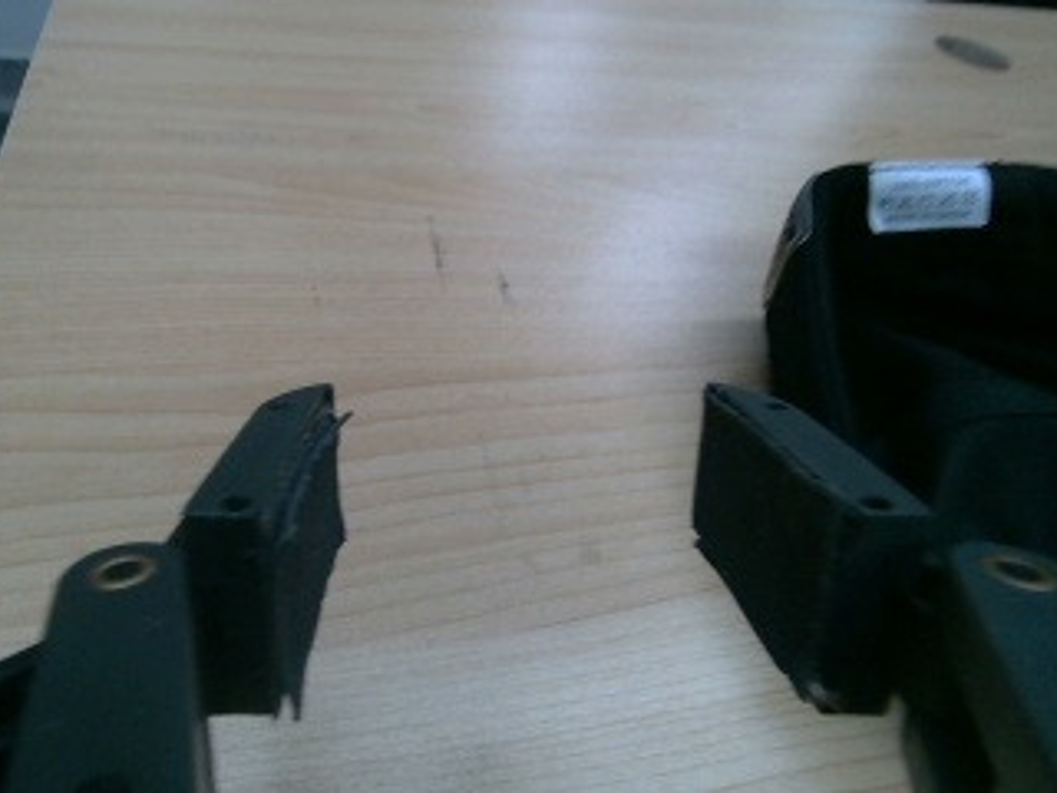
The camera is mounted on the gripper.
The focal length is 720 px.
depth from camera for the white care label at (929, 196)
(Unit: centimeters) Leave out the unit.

20.5

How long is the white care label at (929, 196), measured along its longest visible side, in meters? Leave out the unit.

0.032

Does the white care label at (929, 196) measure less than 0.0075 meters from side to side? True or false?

false

